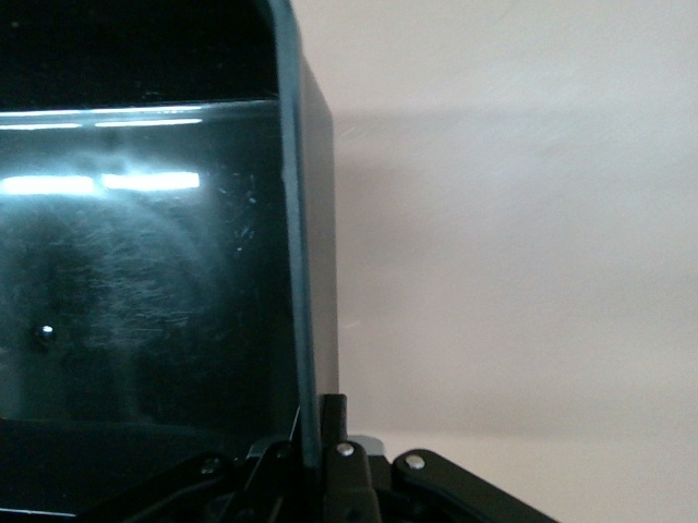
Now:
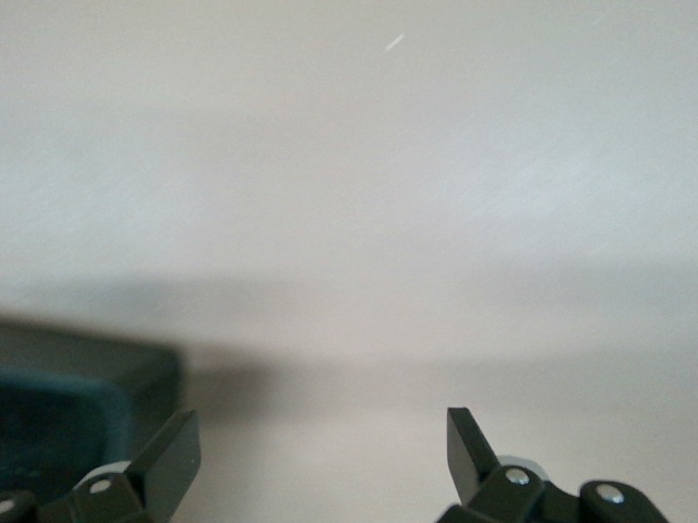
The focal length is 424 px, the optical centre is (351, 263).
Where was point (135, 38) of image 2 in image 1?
out of view
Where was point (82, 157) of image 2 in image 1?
out of view
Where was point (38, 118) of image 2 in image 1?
out of view
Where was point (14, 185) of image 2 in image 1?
out of view
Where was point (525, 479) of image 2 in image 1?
on the gripper
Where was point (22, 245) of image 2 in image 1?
out of view
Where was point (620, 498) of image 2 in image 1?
on the gripper
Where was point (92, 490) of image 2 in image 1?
on the gripper
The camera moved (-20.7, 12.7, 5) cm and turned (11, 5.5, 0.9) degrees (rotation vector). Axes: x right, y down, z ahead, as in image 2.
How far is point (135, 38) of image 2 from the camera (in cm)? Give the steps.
Match in image 1: out of view, so can't triangulate
Depth by eye ≈ 27.8 cm
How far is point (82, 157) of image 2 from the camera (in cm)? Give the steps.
Match in image 1: out of view, so can't triangulate
Depth by eye ≈ 28.2 cm
